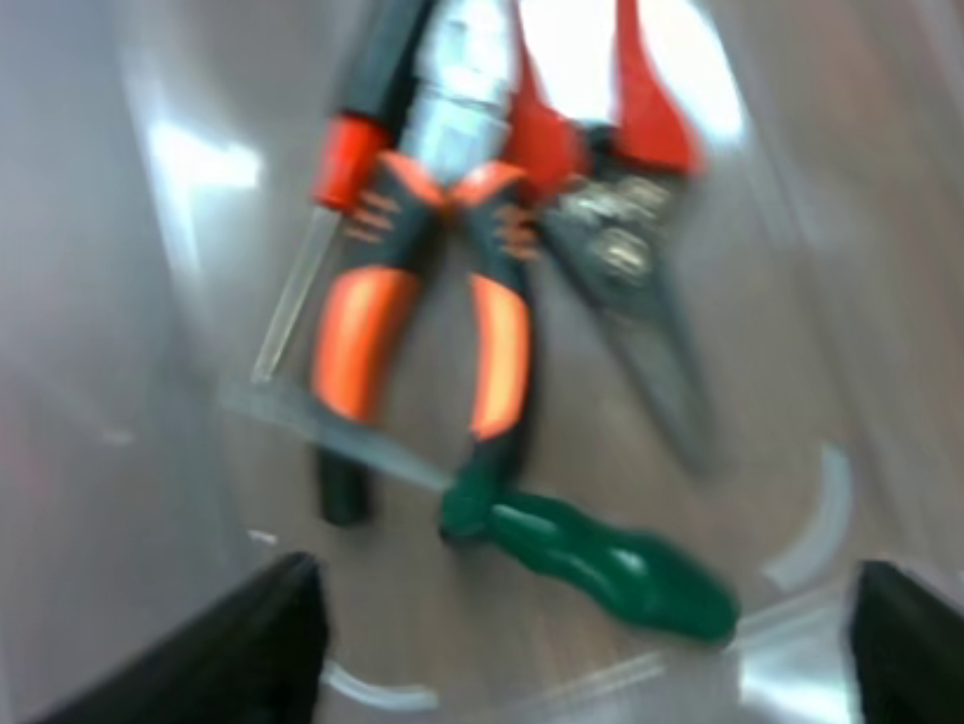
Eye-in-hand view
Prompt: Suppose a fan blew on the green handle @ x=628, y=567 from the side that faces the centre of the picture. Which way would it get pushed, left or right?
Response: right

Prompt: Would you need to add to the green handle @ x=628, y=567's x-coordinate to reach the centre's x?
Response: no

